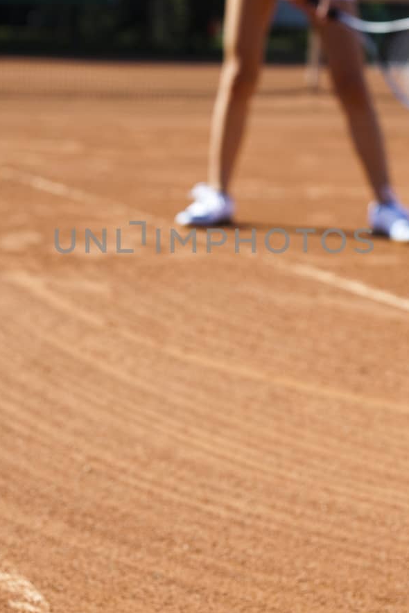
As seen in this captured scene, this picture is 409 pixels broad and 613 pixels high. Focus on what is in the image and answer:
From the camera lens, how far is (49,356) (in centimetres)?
386

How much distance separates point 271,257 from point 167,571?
2.78 meters

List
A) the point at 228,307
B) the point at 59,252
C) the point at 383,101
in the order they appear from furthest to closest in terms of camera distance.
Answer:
the point at 383,101 > the point at 59,252 > the point at 228,307

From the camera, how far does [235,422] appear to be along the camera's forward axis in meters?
3.32

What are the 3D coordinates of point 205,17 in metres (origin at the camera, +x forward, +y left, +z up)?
(23.54, -0.02, 5.02)

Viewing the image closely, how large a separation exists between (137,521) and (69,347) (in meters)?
1.28

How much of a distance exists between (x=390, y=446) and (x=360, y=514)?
1.38ft

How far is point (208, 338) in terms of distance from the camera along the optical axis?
4.05 m

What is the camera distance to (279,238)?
5.61 meters

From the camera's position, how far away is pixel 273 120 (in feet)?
39.2

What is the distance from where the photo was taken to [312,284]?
479 cm

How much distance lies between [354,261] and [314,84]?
10275 mm

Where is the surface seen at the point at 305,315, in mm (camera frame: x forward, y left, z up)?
(4349, -321, -29)

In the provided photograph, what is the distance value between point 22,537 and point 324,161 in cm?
622

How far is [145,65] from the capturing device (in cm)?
2109

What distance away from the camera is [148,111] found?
12708 mm

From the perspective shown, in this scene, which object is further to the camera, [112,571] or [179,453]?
[179,453]

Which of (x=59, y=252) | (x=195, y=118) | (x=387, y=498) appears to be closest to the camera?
(x=387, y=498)

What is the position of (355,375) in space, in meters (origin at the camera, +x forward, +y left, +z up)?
(3.72, -0.41, -0.19)

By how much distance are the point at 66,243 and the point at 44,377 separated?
1817mm

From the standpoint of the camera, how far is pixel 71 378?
3.66 metres

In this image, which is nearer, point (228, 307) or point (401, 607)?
point (401, 607)

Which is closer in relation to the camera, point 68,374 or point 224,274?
point 68,374
